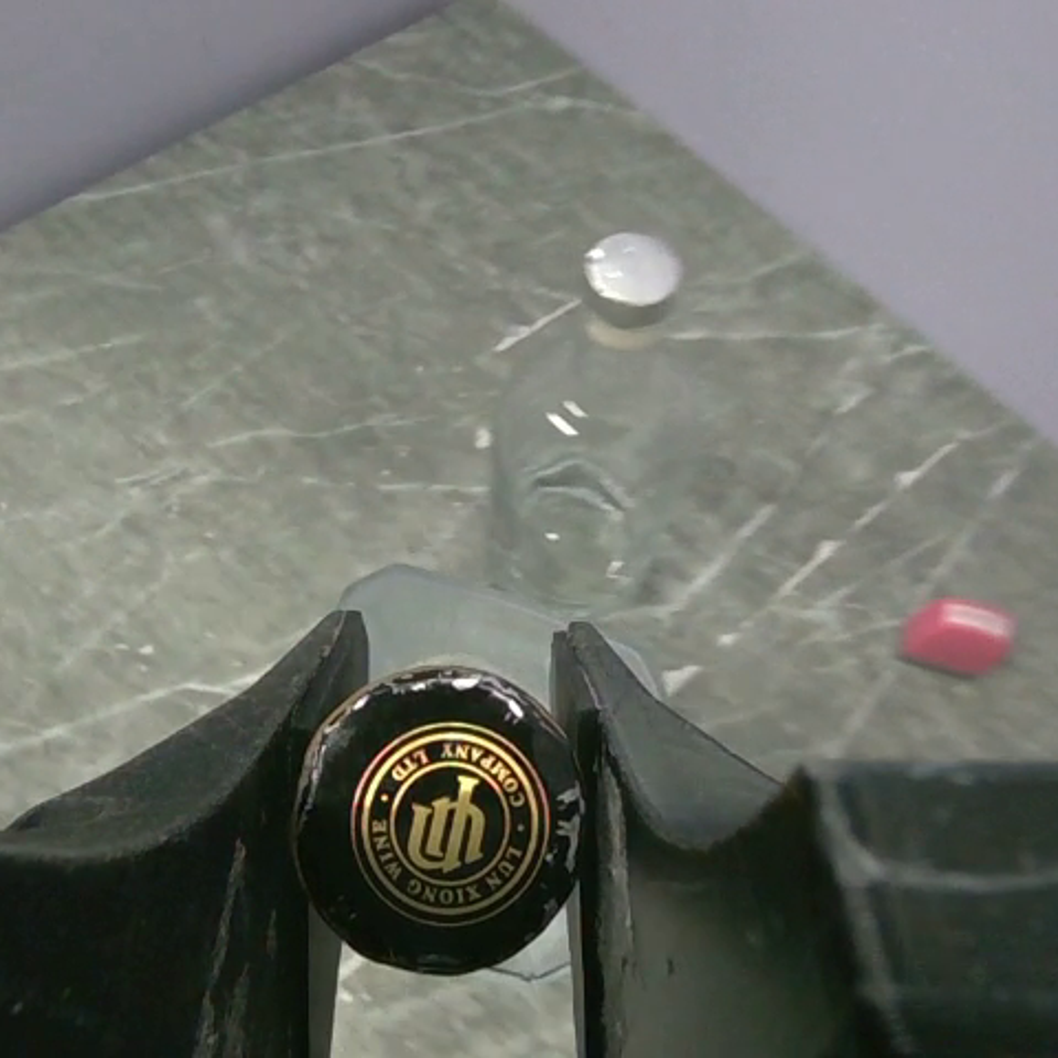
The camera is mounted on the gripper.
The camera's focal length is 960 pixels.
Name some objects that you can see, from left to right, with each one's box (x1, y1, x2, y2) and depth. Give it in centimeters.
1. clear bottle with silver cap: [489, 234, 710, 615]; 39.2 cm
2. small red object: [902, 597, 1016, 677]; 47.9 cm

